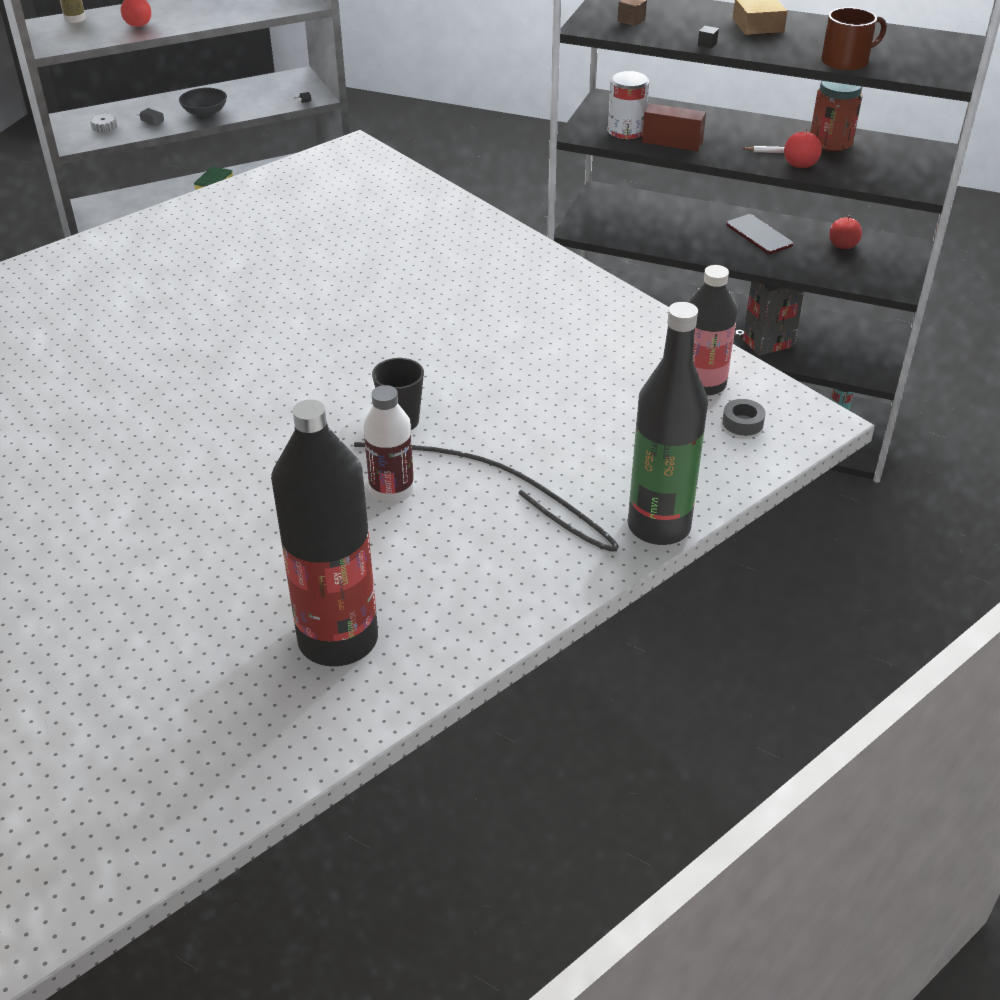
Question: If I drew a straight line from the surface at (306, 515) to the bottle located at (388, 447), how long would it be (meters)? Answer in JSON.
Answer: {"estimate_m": 0.29}

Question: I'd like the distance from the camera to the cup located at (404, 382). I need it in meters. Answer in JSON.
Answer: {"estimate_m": 1.66}

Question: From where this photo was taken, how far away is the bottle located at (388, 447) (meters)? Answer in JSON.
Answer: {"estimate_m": 1.49}

